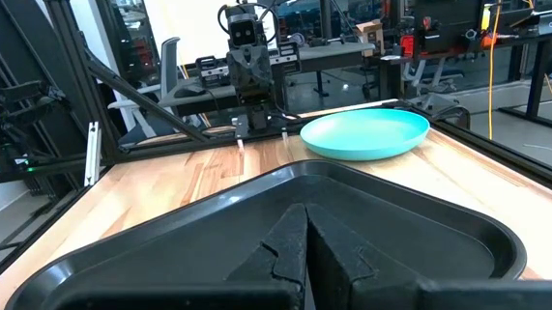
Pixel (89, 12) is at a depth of 3416mm.
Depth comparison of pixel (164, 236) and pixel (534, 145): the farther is pixel (534, 145).
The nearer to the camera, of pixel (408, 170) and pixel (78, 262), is pixel (78, 262).
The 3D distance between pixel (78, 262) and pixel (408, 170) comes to 496mm.
